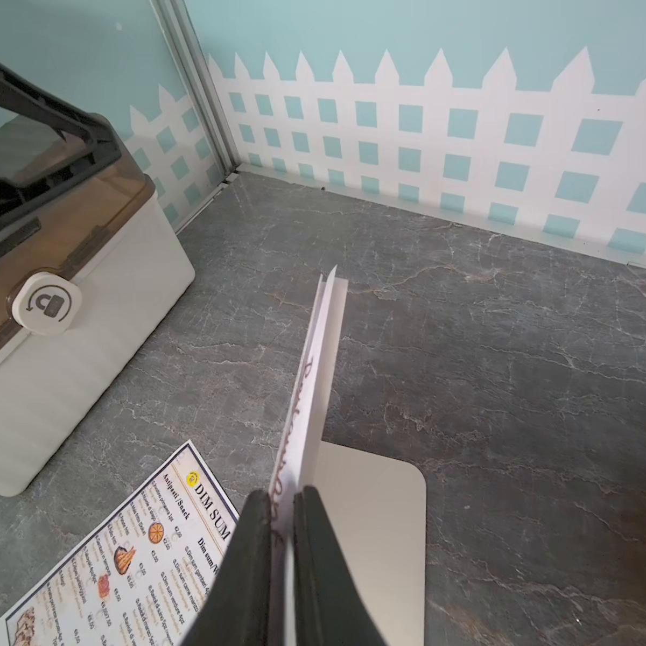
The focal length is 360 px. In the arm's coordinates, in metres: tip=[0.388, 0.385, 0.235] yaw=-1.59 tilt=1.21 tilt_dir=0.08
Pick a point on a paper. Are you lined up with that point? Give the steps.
Paper: at (127, 588)
Where the gripper would land if lowered straight down: (284, 519)
Offset right in the image ≈ -0.189 m
Offset up in the image ≈ 0.015 m, ignoring height (the point only appears below the landing spot because of the viewpoint)
Image right, in the arm's axes = (cos(yaw), sin(yaw)) = (cos(-1.59), sin(-1.59)) = (-0.019, -1.000)
Image up, in the arm's axes = (-sin(yaw), cos(yaw)) = (1.000, -0.019)
Move = offset right × image right + offset up × image up = -0.189 × (-0.019, -1.000) + 0.015 × (1.000, -0.019) = (0.019, 0.189) m
Goal = tip + move = (0.388, 0.385) + (0.019, 0.189) = (0.407, 0.574) m
Distance to move = √(0.019² + 0.189²) = 0.190 m
Lined up (within 0.02 m)? 0.190 ≥ 0.02, so no
